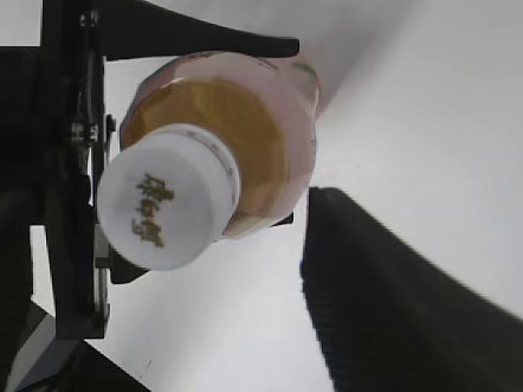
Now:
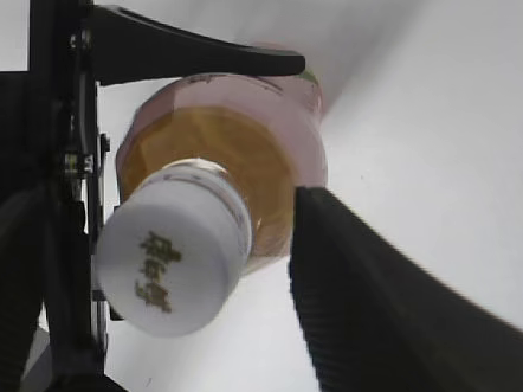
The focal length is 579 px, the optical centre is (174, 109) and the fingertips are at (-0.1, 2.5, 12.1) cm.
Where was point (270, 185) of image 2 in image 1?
[260, 148]
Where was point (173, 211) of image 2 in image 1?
[168, 156]
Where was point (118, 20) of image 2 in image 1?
[126, 1]
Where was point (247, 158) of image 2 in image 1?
[241, 126]
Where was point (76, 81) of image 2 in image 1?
[84, 57]
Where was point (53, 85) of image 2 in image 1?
[63, 61]
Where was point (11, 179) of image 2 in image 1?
[22, 144]
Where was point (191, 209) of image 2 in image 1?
[184, 155]
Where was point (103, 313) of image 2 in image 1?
[105, 281]
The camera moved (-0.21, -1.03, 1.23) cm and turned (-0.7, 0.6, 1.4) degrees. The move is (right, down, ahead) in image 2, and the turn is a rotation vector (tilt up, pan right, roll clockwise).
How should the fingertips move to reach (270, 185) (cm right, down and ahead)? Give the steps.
In image 1: (260, 148)
Lens distortion: small
Corrected for the turn = (260, 148) rotated by (0.7, -0.6, -1.4) degrees = (255, 139)
Shift in y = 139 - 185 = -46 px
Pixels from centre = 139 - 109 = 30 px
Depth = (focal length * move down - pixels from centre * move ahead) / shift = (579 * (-1.03) - 30 * 1.23) / (-46) = (-596.37 - 36.9) / (-46) = -633.27 / (-46) = 13.8 cm
Right of the camera = (x - centre x) * depth / focal length = (270 - 174) * 13.8 / 579 = 2.3 cm
Down from the camera = (y - centre y) * depth / focal length = (185 - 109) * 13.8 / 579 = 1.8 cm
Offset = (right, down, depth) - fingertips = (2.3, 1.8, 13.8) - (-0.1, 2.5, 12.1) = (2.4, -0.7, 1.7) cm
Would closing now pinch that exact spot? no
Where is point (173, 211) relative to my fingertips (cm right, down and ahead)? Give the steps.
In image 1: (168, 156)
Lens distortion: small
Corrected for the turn = (168, 156) rotated by (0.7, -0.6, -1.4) degrees = (163, 149)
Shift in y = 149 - 211 = -62 px
Pixels from centre = 149 - 109 = 40 px
Depth = (focal length * move down - pixels from centre * move ahead) / shift = (579 * (-1.03) - 40 * 1.23) / (-62) = (-596.37 - 49.2) / (-62) = -645.57 / (-62) = 10.4 cm
Right of the camera = (x - centre x) * depth / focal length = (173 - 174) * 10.4 / 579 = 0.0 cm
Down from the camera = (y - centre y) * depth / focal length = (211 - 109) * 10.4 / 579 = 1.8 cm
Offset = (right, down, depth) - fingertips = (0.0, 1.8, 10.4) - (-0.1, 2.5, 12.1) = (0.1, -0.7, -1.7) cm
Would closing now pinch that exact spot? maybe
